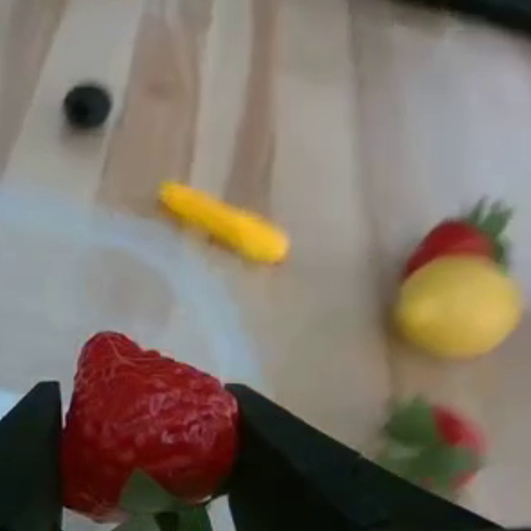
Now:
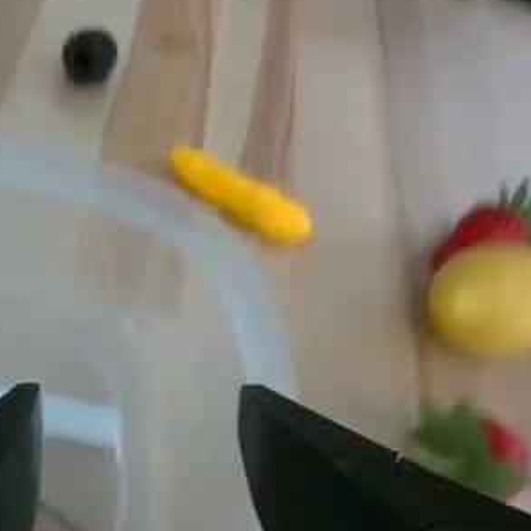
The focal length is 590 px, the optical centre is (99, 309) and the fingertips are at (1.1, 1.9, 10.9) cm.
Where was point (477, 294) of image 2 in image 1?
[434, 303]
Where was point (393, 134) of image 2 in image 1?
[367, 159]
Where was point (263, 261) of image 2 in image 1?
[240, 284]
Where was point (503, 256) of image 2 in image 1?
[456, 268]
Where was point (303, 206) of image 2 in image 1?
[281, 230]
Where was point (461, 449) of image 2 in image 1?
[421, 439]
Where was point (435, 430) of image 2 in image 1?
[400, 424]
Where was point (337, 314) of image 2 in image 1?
[313, 324]
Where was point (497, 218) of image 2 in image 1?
[458, 233]
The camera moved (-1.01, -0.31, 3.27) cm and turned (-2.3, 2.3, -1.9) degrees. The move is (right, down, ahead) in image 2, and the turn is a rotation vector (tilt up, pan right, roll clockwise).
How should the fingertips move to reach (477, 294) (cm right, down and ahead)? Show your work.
In image 1: (434, 303)
Lens distortion: small
Corrected for the turn = (434, 303) rotated by (2.3, -2.3, 1.9) degrees = (404, 290)
Parallax in x = 404 - 477 = -73 px
Pixels from centre = 404 - 99 = 305 px
Depth = (focal length * move right - pixels from centre * move ahead) / parallax = (590 * (-1.01) - 305 * 3.27) / (-73) = (-595.9 - 997.35) / (-73) = -1593.25 / (-73) = 21.8 cm
Right of the camera = (x - centre x) * depth / focal length = (477 - 99) * 21.8 / 590 = 14.0 cm
Down from the camera = (y - centre y) * depth / focal length = (294 - 309) * 21.8 / 590 = -0.6 cm
Offset = (right, down, depth) - fingertips = (14.0, -0.6, 21.8) - (1.1, 1.9, 10.9) = (12.9, -2.5, 10.9) cm
Between the fingers? no
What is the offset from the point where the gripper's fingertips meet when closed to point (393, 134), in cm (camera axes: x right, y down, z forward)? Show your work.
In image 1: (367, 159)
Lens distortion: small
Corrected for the turn = (367, 159) rotated by (2.3, -2.3, 1.9) degrees = (347, 145)
Parallax in x = 347 - 393 = -46 px
Pixels from centre = 347 - 99 = 248 px
Depth = (focal length * move right - pixels from centre * move ahead) / parallax = (590 * (-1.01) - 248 * 3.27) / (-46) = (-595.9 - 810.96) / (-46) = -1406.86 / (-46) = 30.6 cm
Right of the camera = (x - centre x) * depth / focal length = (393 - 99) * 30.6 / 590 = 15.2 cm
Down from the camera = (y - centre y) * depth / focal length = (134 - 309) * 30.6 / 590 = -9.1 cm
Offset = (right, down, depth) - fingertips = (15.2, -9.1, 30.6) - (1.1, 1.9, 10.9) = (14.1, -11.0, 19.7) cm
Between the fingers? no
